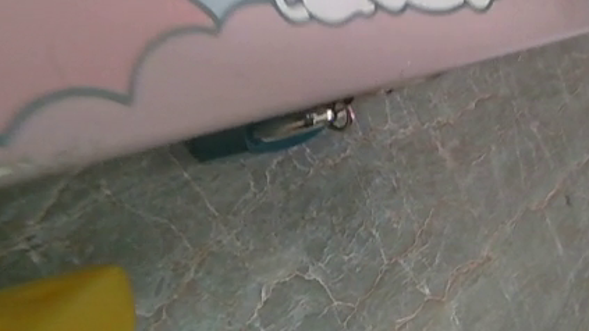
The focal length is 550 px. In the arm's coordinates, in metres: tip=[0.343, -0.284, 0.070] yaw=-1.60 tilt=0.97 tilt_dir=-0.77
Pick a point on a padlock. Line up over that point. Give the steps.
Padlock: at (256, 136)
Where the gripper would land: (206, 267)
Error right in the image ≈ -0.004 m
Error up in the image ≈ 0.030 m
Image right, in the arm's axes = (cos(yaw), sin(yaw)) = (cos(-1.60), sin(-1.60)) = (-0.029, -1.000)
Image up, in the arm's axes = (-sin(yaw), cos(yaw)) = (1.000, -0.029)
Move = error right × image right + error up × image up = -0.004 × (-0.029, -1.000) + 0.030 × (1.000, -0.029) = (0.030, 0.003) m
New position = tip + move = (0.343, -0.284) + (0.030, 0.003) = (0.373, -0.281) m
Distance to move = √(0.030² + 0.003²) = 0.030 m
Already lined up (within 0.02 m)? 0.030 ≥ 0.02, so no
